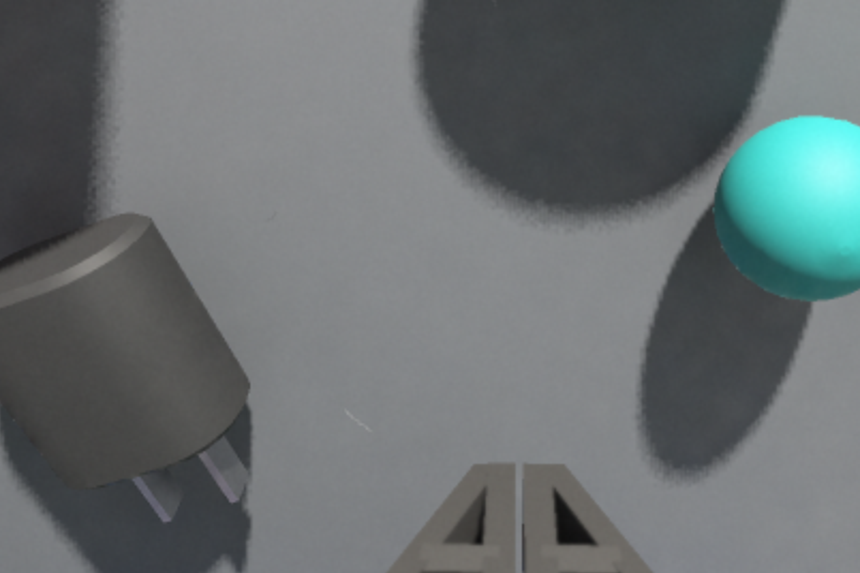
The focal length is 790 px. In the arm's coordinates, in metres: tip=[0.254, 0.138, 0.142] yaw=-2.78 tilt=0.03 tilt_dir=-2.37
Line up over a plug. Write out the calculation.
Plug: at (105, 360)
Going straight down, the gripper lands at: (510, 310)
Error right in the picture ≈ -0.058 m
Error up in the picture ≈ 0.006 m, ignoring height (the point only appears below the landing spot because of the viewpoint)
Picture right, in the arm's axes = (cos(yaw), sin(yaw)) = (cos(-2.78), sin(-2.78)) = (-0.935, -0.354)
Picture up, in the arm's axes = (-sin(yaw), cos(yaw)) = (0.354, -0.935)
Move = error right * picture right + error up * picture up = -0.058 * (-0.935, -0.354) + 0.006 * (0.354, -0.935) = (0.056, 0.015) m
New position = tip + move = (0.254, 0.138) + (0.056, 0.015) = (0.310, 0.153) m
Length of the move = sqrt(0.056^2 + 0.015^2) = 0.058 m
Lined up already (within 0.02 m)? 0.058 >= 0.02, so no
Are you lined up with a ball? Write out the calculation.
Ball: at (811, 208)
Going straight down, the gripper lands at: (510, 310)
Error right in the picture ≈ 0.037 m
Error up in the picture ≈ 0.030 m
Picture right, in the arm's axes = (cos(yaw), sin(yaw)) = (cos(-2.78), sin(-2.78)) = (-0.935, -0.354)
Picture up, in the arm's axes = (-sin(yaw), cos(yaw)) = (0.354, -0.935)
Move = error right * picture right + error up * picture up = 0.037 * (-0.935, -0.354) + 0.030 * (0.354, -0.935) = (-0.024, -0.041) m
New position = tip + move = (0.254, 0.138) + (-0.024, -0.041) = (0.230, 0.097) m
Length of the move = sqrt((-0.024)^2 + (-0.041)^2) = 0.048 m
Lined up (within 0.02 m)? 0.048 >= 0.02, so no
